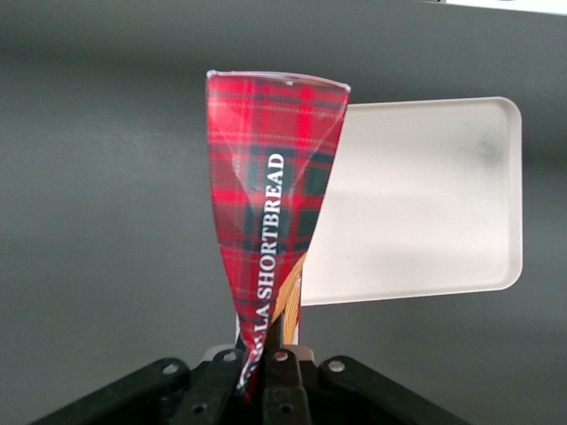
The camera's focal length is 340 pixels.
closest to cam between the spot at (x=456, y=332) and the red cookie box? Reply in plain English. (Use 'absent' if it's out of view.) I'd say the red cookie box.
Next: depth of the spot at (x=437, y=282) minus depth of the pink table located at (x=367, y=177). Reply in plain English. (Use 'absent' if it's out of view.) absent
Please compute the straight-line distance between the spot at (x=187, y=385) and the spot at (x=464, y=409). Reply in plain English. The distance is about 21.4 inches.
